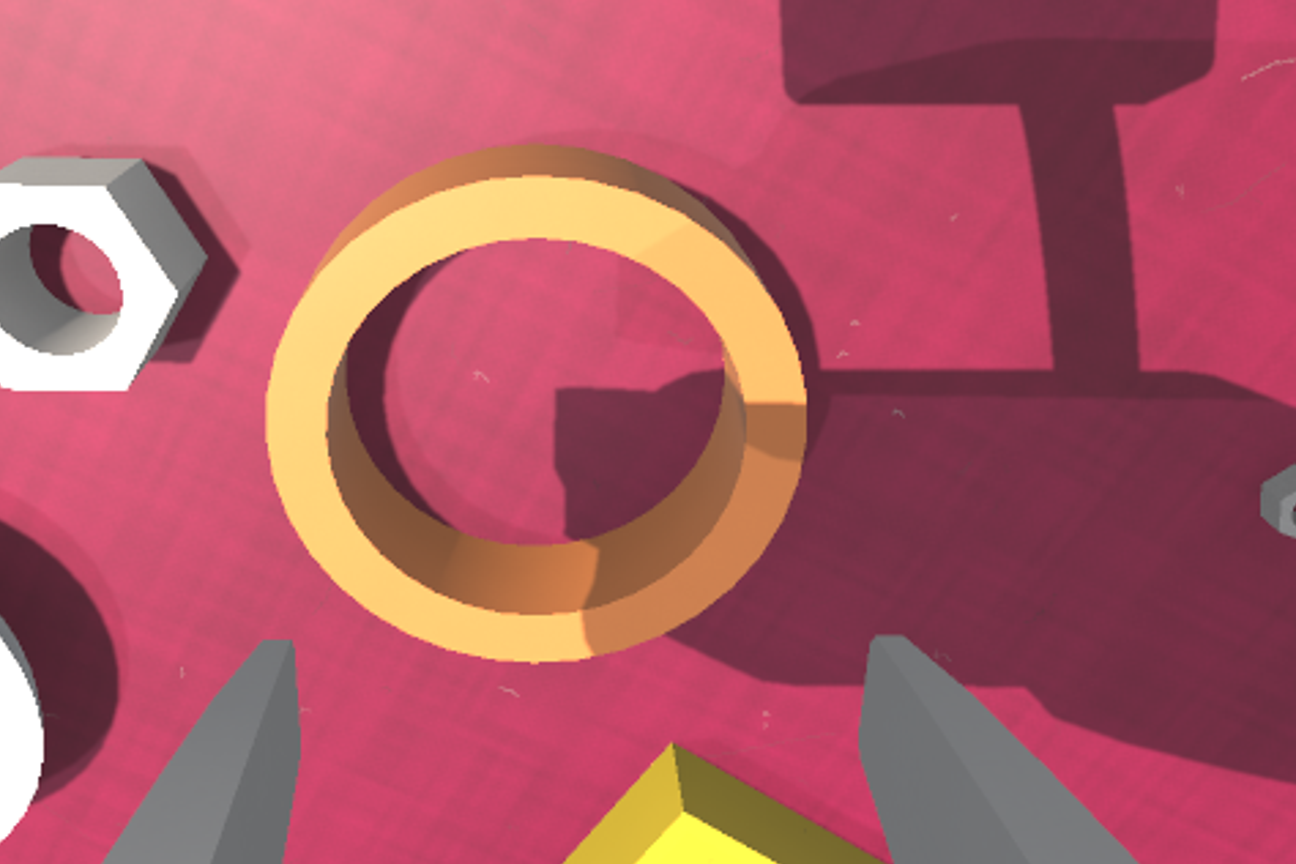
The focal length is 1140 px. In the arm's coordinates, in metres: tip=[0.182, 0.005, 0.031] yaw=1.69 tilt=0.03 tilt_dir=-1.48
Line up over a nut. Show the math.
Nut: at (25, 310)
Spot straight below the gripper: (558, 345)
Gap right in the picture ≈ -0.101 m
Gap up in the picture ≈ 0.010 m
Picture right, in the arm's axes = (cos(yaw), sin(yaw)) = (cos(1.69), sin(1.69)) = (-0.119, 0.993)
Picture up, in the arm's axes = (-sin(yaw), cos(yaw)) = (-0.993, -0.119)
Move = gap right × picture right + gap up × picture up = -0.101 × (-0.119, 0.993) + 0.010 × (-0.993, -0.119) = (0.002, -0.101) m
Target = tip + move = (0.182, 0.005) + (0.002, -0.101) = (0.184, -0.096) m
Length of the move = √(0.002² + (-0.101)²) = 0.101 m
Lined up before moving (within 0.02 m)? 0.101 ≥ 0.02, so no
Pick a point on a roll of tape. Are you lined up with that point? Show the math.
Roll of tape: at (545, 581)
Spot straight below the gripper: (558, 345)
Gap right in the picture ≈ -0.002 m
Gap up in the picture ≈ -0.046 m
Picture right, in the arm's axes = (cos(yaw), sin(yaw)) = (cos(1.69), sin(1.69)) = (-0.119, 0.993)
Picture up, in the arm's axes = (-sin(yaw), cos(yaw)) = (-0.993, -0.119)
Move = gap right × picture right + gap up × picture up = -0.002 × (-0.119, 0.993) + (-0.046) × (-0.993, -0.119) = (0.046, 0.003) m
Target = tip + move = (0.182, 0.005) + (0.046, 0.003) = (0.228, 0.008) m
Length of the move = √(0.046² + 0.003²) = 0.046 m
Lined up (within 0.02 m)? 0.046 ≥ 0.02, so no
